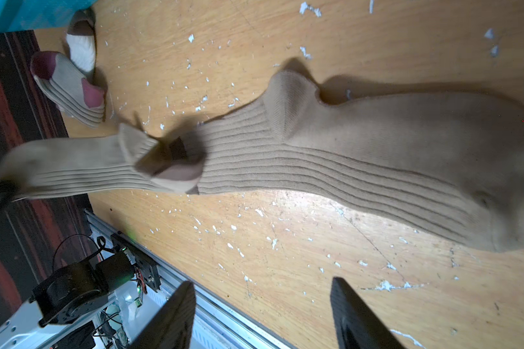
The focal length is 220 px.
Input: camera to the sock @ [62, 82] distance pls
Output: approx. 35.7 centimeters
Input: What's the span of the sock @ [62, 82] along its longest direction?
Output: approx. 15.6 centimeters
